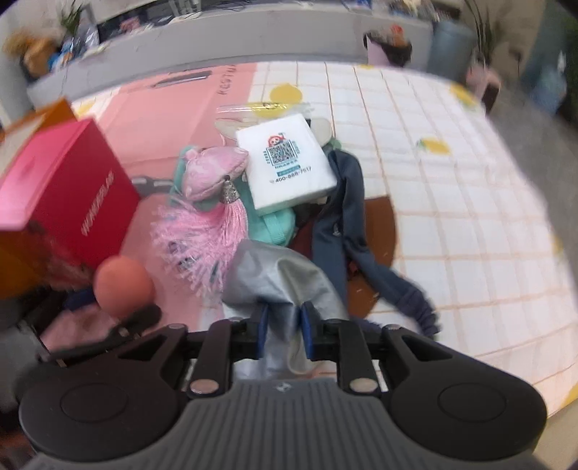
Relative to the camera, the grey cloth located at x=278, y=278 sits at a depth of 13 cm.
A string stretched from the lemon-printed checked cloth located at x=451, y=216 to pixel x=161, y=93 would measure 46 cm.
From the lens, pixel x=283, y=79 is about 36 cm away.
The distance between the camera and the lemon-printed checked cloth located at x=451, y=216 comes out to 24 cm.
The estimated depth of pixel x=161, y=93 from the camera is 37 cm.
